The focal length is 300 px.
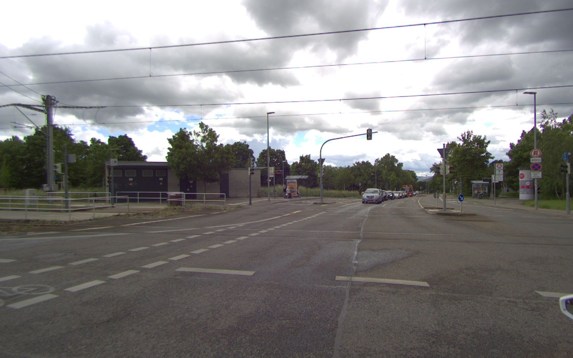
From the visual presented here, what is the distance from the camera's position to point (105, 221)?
1255cm

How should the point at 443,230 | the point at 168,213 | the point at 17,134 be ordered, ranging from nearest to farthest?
the point at 443,230 → the point at 168,213 → the point at 17,134

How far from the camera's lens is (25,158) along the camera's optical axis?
4315cm

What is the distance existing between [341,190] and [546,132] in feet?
116

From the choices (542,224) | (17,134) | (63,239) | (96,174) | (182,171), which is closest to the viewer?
(63,239)

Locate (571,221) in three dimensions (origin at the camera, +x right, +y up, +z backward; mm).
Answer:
(12539, -1803, -12876)

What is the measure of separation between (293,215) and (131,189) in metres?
15.6

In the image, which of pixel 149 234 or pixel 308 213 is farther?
pixel 308 213

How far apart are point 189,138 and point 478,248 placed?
25.2 meters

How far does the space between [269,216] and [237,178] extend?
2092 centimetres

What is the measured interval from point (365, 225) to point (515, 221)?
290 inches

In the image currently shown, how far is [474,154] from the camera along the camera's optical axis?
49801mm

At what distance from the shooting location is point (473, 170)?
51785 mm

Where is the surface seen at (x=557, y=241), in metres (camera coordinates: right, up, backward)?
(7.62, -1.69, -8.25)

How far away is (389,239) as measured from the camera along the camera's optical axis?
8497 mm

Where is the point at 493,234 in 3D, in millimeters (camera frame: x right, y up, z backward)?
(6620, -1704, -9386)

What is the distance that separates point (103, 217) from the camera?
13.7 meters

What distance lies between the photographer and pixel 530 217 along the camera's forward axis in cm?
1431

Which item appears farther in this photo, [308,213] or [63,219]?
[308,213]

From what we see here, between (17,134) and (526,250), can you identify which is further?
(17,134)

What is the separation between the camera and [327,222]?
12220mm

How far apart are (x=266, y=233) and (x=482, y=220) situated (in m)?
10.2

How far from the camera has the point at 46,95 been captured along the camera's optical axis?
23489 millimetres
